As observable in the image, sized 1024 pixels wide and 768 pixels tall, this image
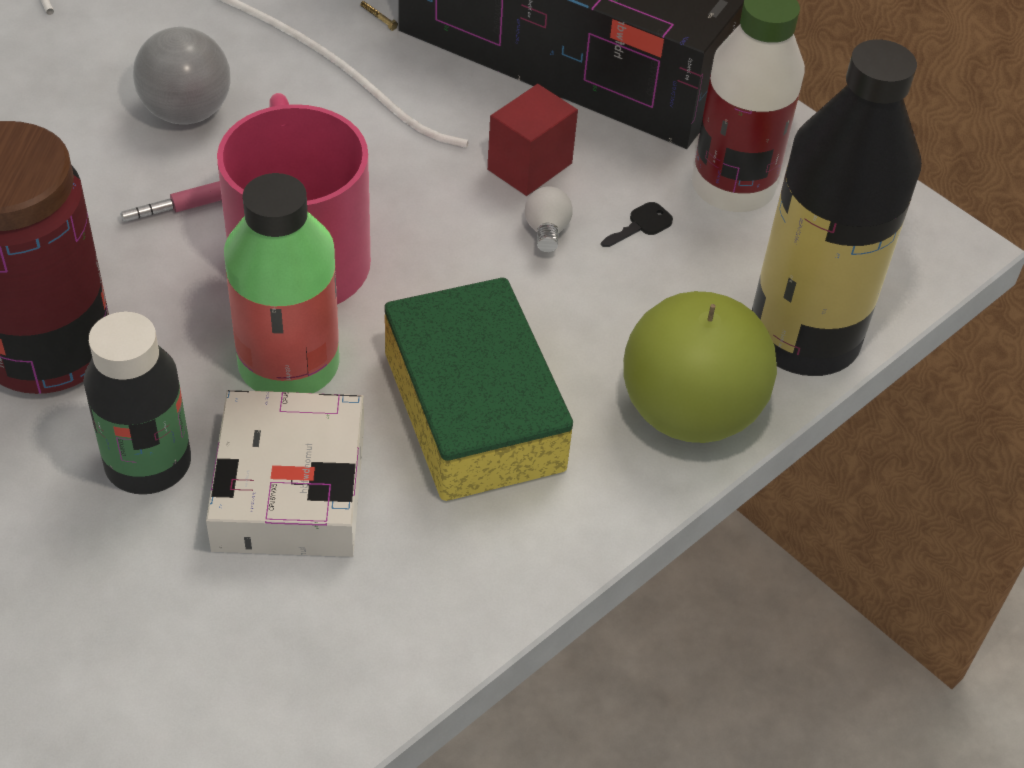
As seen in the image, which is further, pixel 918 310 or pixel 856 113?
pixel 918 310

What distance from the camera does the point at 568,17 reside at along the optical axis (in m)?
0.949

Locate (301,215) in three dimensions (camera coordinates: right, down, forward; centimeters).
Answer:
(-10.0, -8.0, 75.8)

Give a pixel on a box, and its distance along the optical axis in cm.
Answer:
(287, 474), 76.9 cm

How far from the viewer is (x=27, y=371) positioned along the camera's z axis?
806 millimetres

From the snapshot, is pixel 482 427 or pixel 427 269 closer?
pixel 482 427

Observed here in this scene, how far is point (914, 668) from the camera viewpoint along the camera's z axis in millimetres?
1716

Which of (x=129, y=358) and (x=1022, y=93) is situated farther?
(x=1022, y=93)

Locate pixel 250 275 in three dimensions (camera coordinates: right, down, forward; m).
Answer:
(-0.125, -0.052, 0.769)

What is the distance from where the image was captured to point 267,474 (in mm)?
768

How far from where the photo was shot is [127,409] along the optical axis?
2.428 ft

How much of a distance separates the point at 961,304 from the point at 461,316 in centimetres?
29.1

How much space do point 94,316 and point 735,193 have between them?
1.210ft

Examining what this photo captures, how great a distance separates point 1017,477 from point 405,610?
2.838 feet

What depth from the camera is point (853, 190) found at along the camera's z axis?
2.493ft

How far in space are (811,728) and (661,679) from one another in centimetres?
16.2

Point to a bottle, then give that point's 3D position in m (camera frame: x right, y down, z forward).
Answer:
(136, 405), at (-0.173, 0.010, 0.740)

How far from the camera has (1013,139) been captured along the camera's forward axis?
4.130 feet

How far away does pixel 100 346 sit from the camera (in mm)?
728
